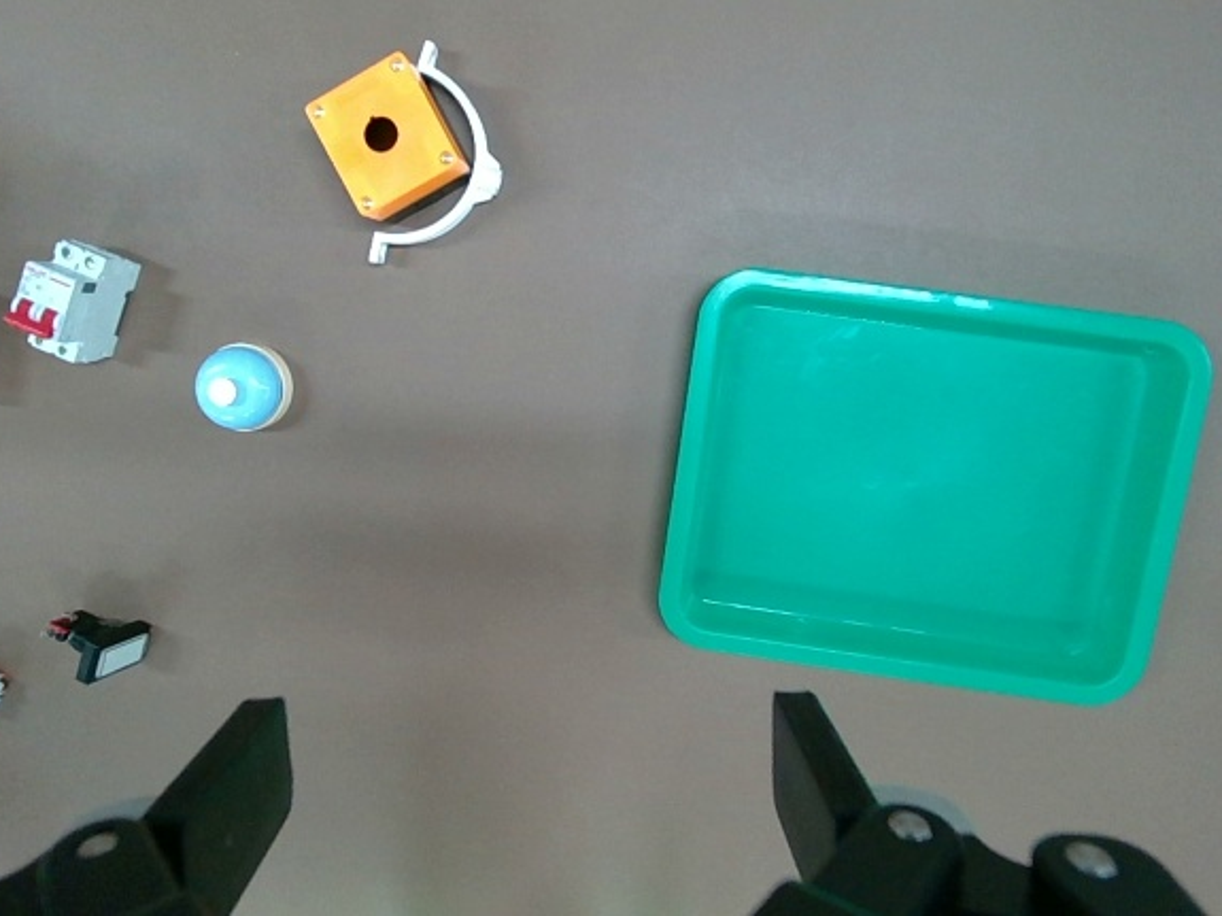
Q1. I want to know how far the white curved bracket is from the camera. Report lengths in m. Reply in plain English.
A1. Relative to the camera, the white curved bracket sits at a depth of 0.557 m.

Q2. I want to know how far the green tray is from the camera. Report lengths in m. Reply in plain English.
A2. Relative to the camera, the green tray sits at a depth of 0.575 m.

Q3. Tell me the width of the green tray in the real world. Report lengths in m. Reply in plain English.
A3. The width of the green tray is 0.333 m.

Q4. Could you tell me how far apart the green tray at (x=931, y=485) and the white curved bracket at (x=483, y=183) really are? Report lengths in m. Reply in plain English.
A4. The distance separating the green tray at (x=931, y=485) and the white curved bracket at (x=483, y=183) is roughly 0.375 m.

